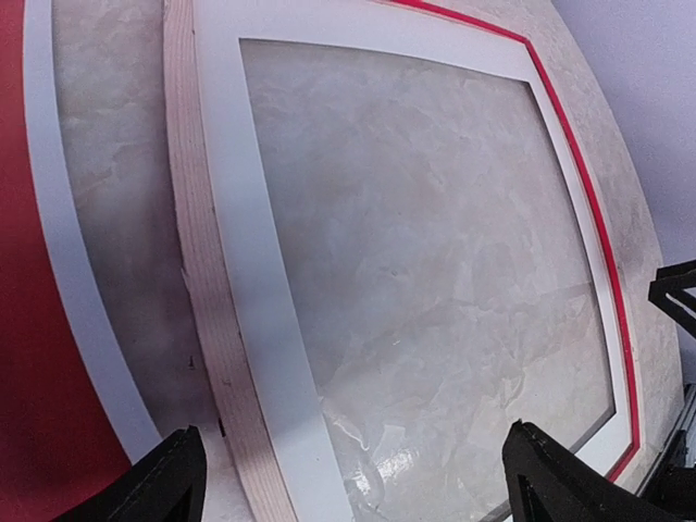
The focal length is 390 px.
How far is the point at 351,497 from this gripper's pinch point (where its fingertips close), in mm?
92

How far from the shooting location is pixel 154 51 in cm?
16.3

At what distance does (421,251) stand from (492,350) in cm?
7.6

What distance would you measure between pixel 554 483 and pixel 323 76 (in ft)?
0.714

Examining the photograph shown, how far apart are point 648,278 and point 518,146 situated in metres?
0.262

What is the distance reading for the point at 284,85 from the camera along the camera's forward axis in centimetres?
19.3

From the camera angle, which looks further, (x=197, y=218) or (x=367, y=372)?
(x=367, y=372)

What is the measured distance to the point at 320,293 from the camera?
0.178m

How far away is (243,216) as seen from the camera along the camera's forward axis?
0.168 meters

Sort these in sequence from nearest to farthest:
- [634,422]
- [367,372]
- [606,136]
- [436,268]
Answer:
[367,372], [436,268], [634,422], [606,136]

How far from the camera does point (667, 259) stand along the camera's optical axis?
1.479ft

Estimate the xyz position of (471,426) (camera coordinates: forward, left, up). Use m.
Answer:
(0.200, -0.071, -0.095)

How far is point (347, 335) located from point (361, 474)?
70mm

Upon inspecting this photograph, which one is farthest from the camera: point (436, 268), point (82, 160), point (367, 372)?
point (436, 268)

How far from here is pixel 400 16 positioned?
0.251m

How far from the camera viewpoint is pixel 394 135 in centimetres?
21.8

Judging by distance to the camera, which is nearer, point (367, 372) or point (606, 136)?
point (367, 372)

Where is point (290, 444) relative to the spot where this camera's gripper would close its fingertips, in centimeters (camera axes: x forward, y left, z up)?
(6.2, 2.7, -3.0)

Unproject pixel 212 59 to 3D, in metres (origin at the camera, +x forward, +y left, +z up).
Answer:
(0.177, 0.073, 0.108)

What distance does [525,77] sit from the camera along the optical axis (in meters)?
0.311

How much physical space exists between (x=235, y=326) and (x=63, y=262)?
78 mm

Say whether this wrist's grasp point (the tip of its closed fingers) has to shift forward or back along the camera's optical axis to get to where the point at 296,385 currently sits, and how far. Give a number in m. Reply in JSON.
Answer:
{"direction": "forward", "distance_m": 0.068}

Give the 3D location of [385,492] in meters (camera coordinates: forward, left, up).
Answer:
(0.170, -0.018, -0.116)

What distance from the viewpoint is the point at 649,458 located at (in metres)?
0.309

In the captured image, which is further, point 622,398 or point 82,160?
point 622,398

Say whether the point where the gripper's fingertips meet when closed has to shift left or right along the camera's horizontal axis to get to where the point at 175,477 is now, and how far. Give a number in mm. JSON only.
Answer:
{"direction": "left", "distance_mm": 44}

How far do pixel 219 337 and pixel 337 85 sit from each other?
6.05 inches
